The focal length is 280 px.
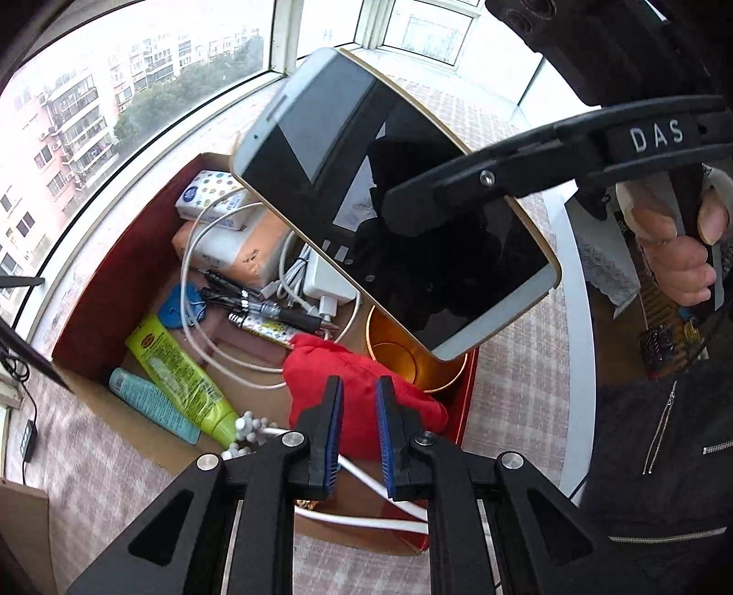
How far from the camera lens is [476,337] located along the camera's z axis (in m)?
0.121

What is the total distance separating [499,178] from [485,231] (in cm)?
2.8

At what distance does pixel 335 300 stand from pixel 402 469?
7.70 inches

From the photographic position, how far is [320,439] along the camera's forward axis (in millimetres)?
81

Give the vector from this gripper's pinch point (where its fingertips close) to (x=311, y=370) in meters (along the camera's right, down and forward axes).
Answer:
(-0.027, -0.003, 0.015)

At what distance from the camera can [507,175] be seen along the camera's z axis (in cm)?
7.0

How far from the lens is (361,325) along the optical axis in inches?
10.52

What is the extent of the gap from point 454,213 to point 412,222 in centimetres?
1.5

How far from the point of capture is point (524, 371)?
0.284 m

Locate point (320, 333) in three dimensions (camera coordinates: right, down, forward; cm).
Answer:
(-3.7, 2.1, 24.7)

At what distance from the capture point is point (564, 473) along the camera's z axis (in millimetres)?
232

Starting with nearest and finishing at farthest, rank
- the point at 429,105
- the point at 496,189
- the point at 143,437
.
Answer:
the point at 496,189
the point at 143,437
the point at 429,105

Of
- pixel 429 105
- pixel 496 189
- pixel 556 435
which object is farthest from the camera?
pixel 429 105

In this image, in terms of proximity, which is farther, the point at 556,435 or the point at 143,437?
the point at 556,435

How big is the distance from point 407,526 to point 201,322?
23.7 cm

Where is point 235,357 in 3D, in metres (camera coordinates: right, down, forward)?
(-0.114, 0.043, 0.233)

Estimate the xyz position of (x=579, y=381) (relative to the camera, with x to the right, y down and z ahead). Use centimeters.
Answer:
(30.0, 9.8, 29.3)

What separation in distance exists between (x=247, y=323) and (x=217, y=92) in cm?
56.0

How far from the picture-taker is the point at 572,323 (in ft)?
1.098

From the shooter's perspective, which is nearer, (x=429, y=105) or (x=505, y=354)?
(x=505, y=354)

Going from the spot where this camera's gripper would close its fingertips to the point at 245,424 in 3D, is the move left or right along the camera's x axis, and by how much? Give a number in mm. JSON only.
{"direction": "left", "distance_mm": 81}

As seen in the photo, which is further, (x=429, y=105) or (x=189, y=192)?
(x=429, y=105)

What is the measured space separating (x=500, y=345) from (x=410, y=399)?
206mm

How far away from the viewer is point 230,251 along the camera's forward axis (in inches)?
8.97

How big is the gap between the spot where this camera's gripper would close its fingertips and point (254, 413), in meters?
0.134

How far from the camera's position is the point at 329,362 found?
14.6 cm

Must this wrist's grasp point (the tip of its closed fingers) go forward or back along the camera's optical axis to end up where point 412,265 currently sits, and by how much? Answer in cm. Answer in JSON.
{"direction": "back", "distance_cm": 1.9}
